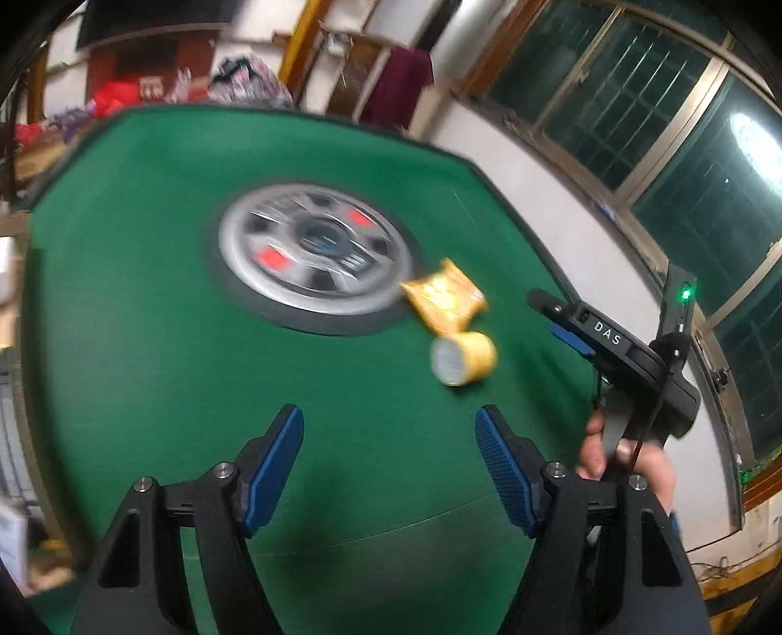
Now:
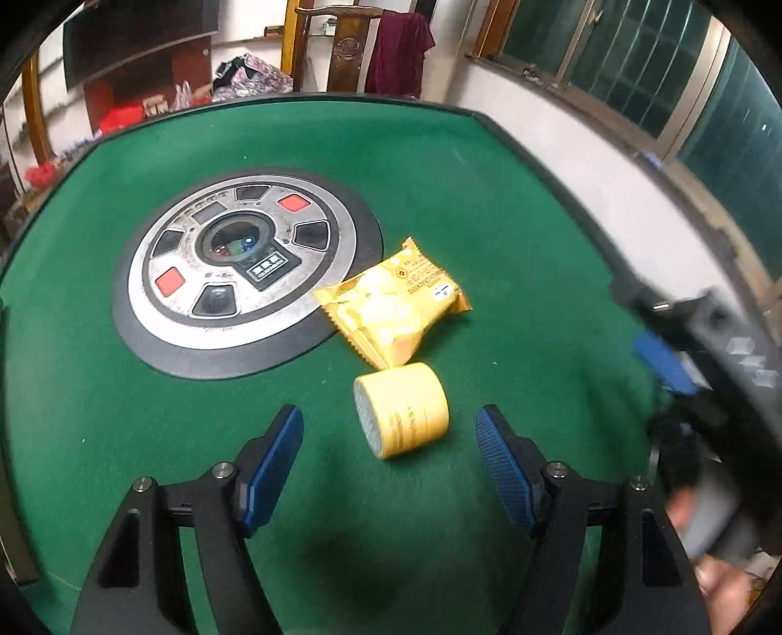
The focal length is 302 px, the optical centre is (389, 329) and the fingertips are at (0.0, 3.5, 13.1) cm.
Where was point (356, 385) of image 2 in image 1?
[437, 343]
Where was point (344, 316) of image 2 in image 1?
[425, 302]
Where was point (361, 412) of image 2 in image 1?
[442, 361]
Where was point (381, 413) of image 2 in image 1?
[467, 353]
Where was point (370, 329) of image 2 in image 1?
[440, 311]
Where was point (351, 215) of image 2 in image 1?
[401, 235]
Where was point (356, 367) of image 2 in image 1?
[427, 336]
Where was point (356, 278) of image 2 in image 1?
[421, 279]
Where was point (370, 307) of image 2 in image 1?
[437, 298]
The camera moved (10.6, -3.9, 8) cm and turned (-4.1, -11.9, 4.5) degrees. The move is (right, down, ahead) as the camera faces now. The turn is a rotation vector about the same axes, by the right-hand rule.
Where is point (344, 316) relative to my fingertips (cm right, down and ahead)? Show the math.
Match in image 1: (425, 302)
Lens distortion: small
Without the rotation = (425, 302) rotated by (4.1, 11.9, -4.5) degrees = (489, 273)
Parallax in x = 489 − 344 = 145 px
Pixels from centre = 489 − 389 = 100 px
Depth = (focal length × move right − pixels from centre × move ahead) / parallax = (302 × 10.6 − 100 × 8) / 145 = (3201.2 − 800) / 145 = 2401.2 / 145 = 16.6 cm
Right of the camera = (x − centre x) × depth / focal length = (344 − 389) × 16.6 / 302 = -2.5 cm
Down from the camera = (y − centre y) × depth / focal length = (316 − 329) × 16.6 / 302 = -0.7 cm
Offset = (right, down, depth) − fingertips = (-2.5, -0.7, 16.6) − (0.0, 3.5, 13.1) = (-2.5, -4.2, 3.5) cm
Between the fingers? no
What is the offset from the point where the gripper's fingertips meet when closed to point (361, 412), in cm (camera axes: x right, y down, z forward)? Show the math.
Match in image 1: (442, 361)
Lens distortion: small
Without the rotation = (442, 361) rotated by (4.1, 11.9, -4.5) degrees = (511, 333)
Parallax in x = 511 − 361 = 150 px
Pixels from centre = 511 − 389 = 122 px
Depth = (focal length × move right − pixels from centre × move ahead) / parallax = (302 × 10.6 − 122 × 8) / 150 = (3201.2 − 976) / 150 = 2225.2 / 150 = 14.8 cm
Right of the camera = (x − centre x) × depth / focal length = (361 − 389) × 14.8 / 302 = -1.4 cm
Down from the camera = (y − centre y) × depth / focal length = (412 − 329) × 14.8 / 302 = 4.1 cm
Offset = (right, down, depth) − fingertips = (-1.4, 4.1, 14.8) − (0.0, 3.5, 13.1) = (-1.4, 0.6, 1.7) cm
Between the fingers? no
